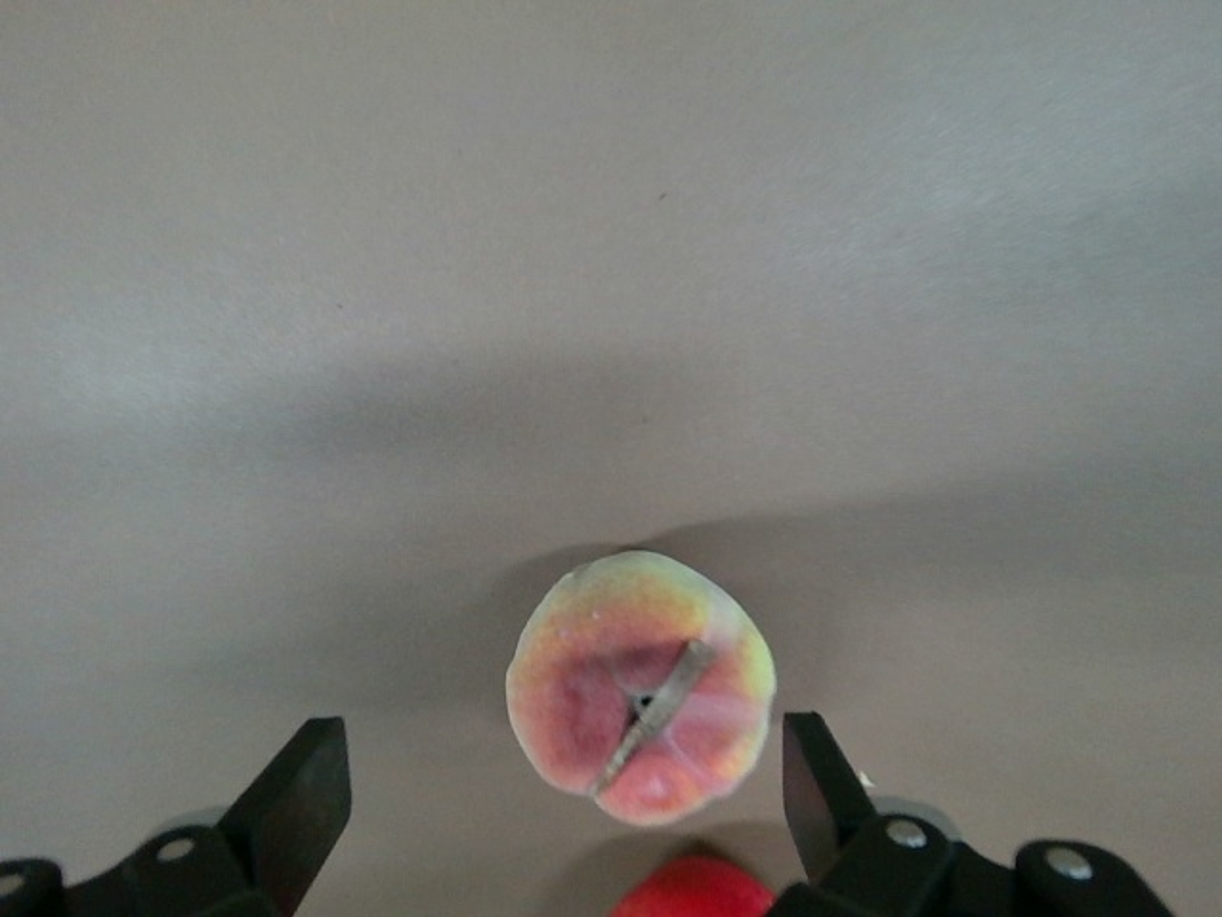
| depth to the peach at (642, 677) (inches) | 8.0 |
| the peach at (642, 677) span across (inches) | 2.9 |
